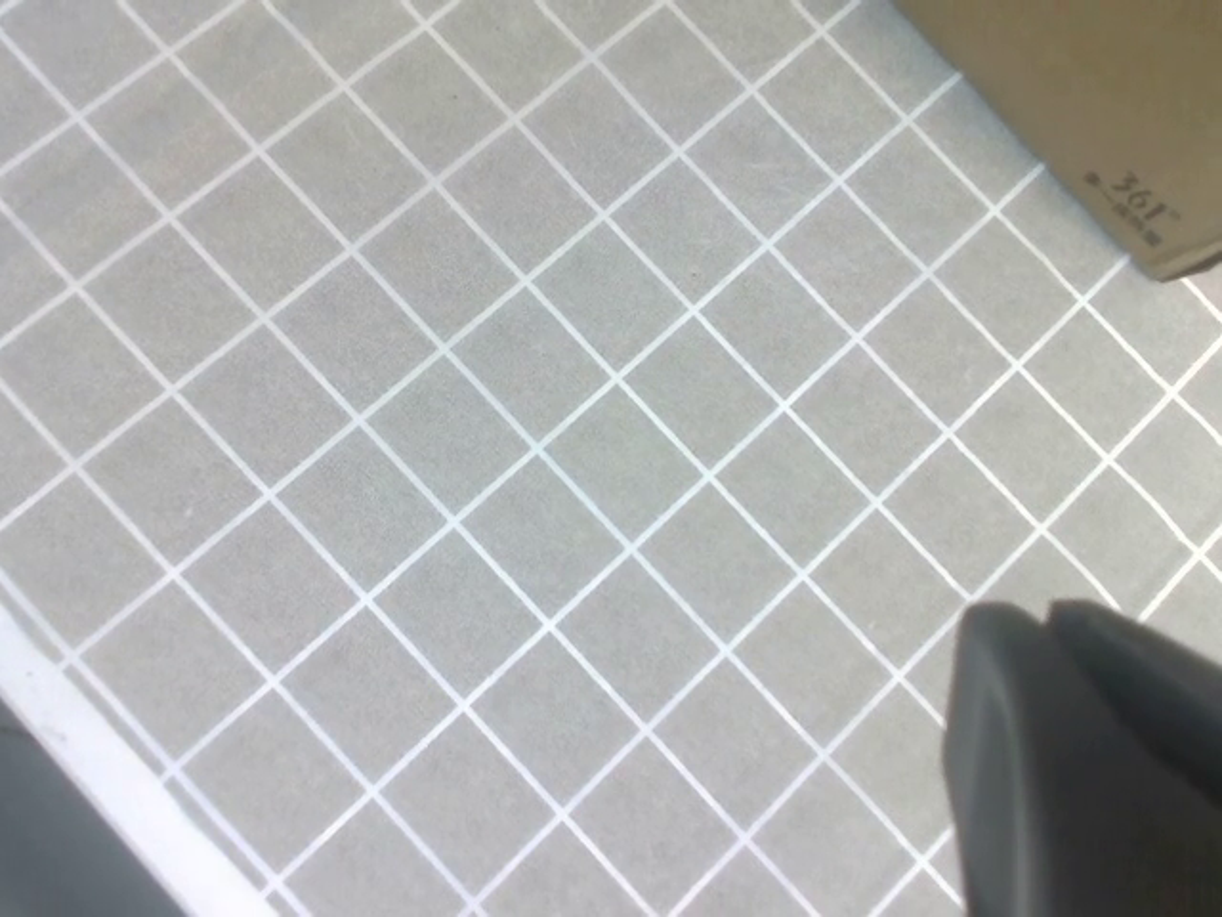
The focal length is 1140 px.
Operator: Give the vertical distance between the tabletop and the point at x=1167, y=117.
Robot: 66 mm
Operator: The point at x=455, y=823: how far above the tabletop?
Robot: 0 mm
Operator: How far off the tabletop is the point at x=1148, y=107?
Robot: 62 mm
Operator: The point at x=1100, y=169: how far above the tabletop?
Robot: 23 mm
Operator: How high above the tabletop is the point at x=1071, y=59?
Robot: 52 mm
